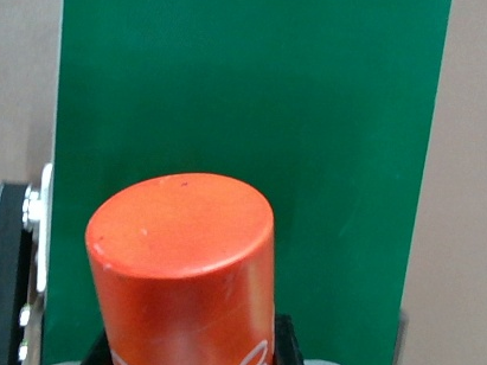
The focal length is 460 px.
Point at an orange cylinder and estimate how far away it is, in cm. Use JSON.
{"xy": [180, 245], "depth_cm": 10.2}
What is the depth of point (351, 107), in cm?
17.8
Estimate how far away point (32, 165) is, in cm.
22.9
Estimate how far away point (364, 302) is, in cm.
19.7
